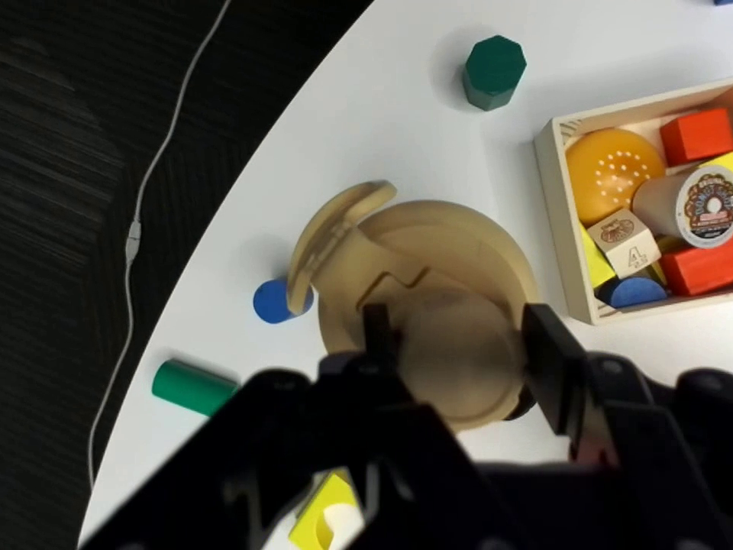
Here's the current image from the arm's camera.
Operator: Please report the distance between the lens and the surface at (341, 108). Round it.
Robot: About 0.42 m from the camera.
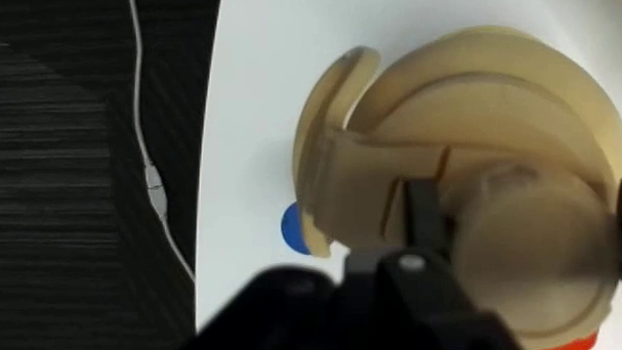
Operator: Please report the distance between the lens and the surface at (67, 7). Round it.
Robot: About 1.36 m from the camera.
